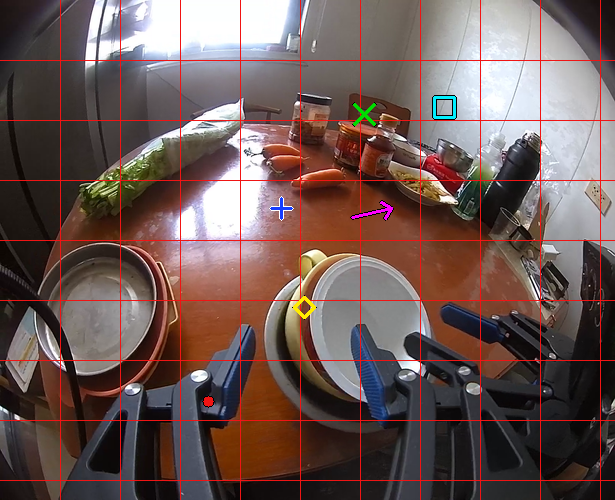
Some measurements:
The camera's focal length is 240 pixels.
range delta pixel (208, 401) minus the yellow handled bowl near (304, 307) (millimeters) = -79
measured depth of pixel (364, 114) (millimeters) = 1145
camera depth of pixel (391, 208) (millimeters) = 411
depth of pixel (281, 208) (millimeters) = 344
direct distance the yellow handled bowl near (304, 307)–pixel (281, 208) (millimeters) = 231
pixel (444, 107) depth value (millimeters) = 873
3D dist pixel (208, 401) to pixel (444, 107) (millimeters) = 1440
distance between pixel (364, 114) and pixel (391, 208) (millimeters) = 1101
